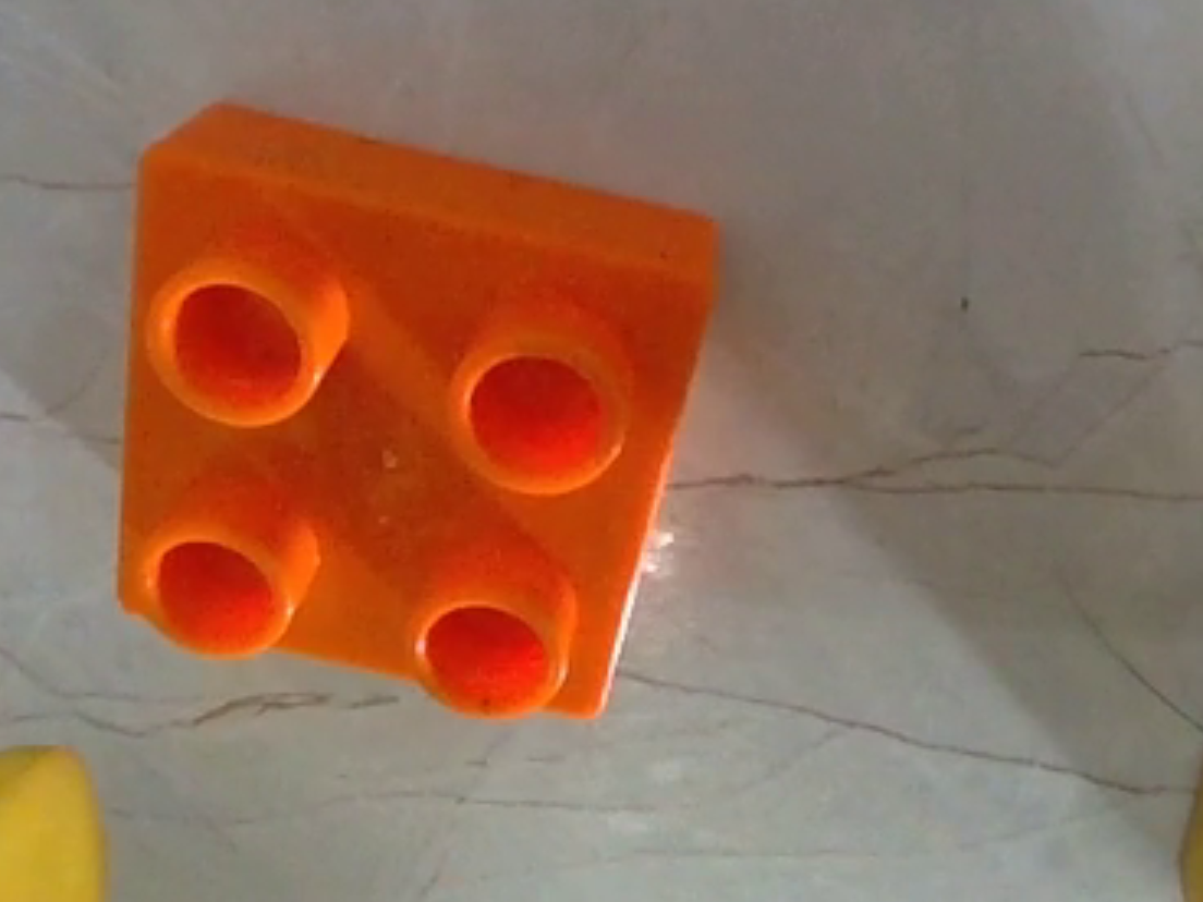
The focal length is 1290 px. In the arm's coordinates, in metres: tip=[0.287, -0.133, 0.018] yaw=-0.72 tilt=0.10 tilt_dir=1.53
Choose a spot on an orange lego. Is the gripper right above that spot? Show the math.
Orange lego: at (410, 361)
Going straight down, the gripper lands at: (640, 793)
Gap right in the image ~ -0.012 m
Gap up in the image ~ 0.040 m
Image right, in the arm's axes = (cos(yaw), sin(yaw)) = (cos(-0.72), sin(-0.72)) = (0.752, -0.659)
Image up, in the arm's axes = (-sin(yaw), cos(yaw)) = (0.659, 0.752)
Move = gap right * image right + gap up * image up = -0.012 * (0.752, -0.659) + 0.040 * (0.659, 0.752) = (0.017, 0.038) m
Target = tip + move = (0.287, -0.133) + (0.017, 0.038) = (0.304, -0.095) m
Distance to move = sqrt(0.017**2 + 0.038**2) = 0.042 m
Lined up (within 0.02 m)? 0.042 >= 0.02, so no
